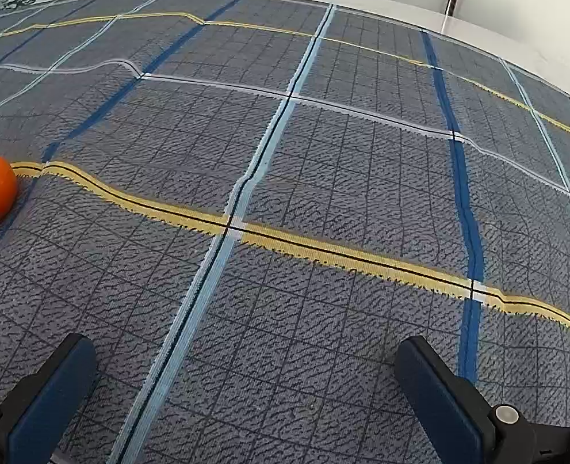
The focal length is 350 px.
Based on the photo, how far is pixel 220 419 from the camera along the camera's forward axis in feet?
0.314

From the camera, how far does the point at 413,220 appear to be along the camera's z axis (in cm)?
15.2

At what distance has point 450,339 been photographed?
0.119 m

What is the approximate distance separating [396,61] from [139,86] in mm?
199

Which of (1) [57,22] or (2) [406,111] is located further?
(1) [57,22]

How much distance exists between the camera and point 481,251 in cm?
14.5

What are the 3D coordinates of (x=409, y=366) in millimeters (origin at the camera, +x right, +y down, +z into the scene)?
(40, 42, 101)

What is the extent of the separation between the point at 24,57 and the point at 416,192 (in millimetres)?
353

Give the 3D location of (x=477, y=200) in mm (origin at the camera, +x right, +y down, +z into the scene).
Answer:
(101, -16, 165)

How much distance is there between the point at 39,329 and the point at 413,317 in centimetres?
13.9

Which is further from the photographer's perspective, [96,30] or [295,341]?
[96,30]

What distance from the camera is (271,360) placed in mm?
109

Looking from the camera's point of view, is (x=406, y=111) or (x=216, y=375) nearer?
(x=216, y=375)

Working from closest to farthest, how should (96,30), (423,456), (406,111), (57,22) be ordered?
(423,456) < (406,111) < (96,30) < (57,22)

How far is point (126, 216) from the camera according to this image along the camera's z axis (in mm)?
137

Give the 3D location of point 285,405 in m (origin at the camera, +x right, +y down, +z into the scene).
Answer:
(0.001, 0.054, 0.101)

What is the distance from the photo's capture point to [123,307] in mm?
113

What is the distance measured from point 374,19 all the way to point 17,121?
34.9 cm

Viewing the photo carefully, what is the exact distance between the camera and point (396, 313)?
0.124 m

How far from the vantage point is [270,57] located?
0.773ft

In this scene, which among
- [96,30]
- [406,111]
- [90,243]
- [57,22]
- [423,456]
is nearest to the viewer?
[423,456]

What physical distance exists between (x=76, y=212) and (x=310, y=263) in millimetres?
103

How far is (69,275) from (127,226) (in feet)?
0.104
